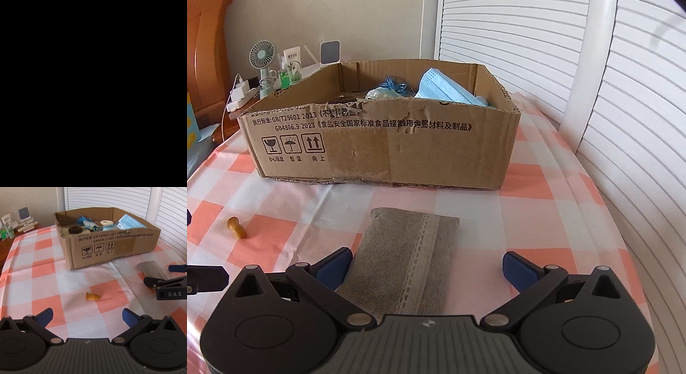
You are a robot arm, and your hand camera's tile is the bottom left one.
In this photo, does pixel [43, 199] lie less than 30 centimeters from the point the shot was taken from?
Nope.

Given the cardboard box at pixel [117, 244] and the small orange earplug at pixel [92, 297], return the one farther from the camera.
The cardboard box.

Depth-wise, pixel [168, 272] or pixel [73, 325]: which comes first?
Pixel [73, 325].

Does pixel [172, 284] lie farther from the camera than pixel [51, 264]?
Nope.

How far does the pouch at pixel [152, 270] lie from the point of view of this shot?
21.7 centimeters.

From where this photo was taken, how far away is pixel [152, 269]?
21.9 centimeters.

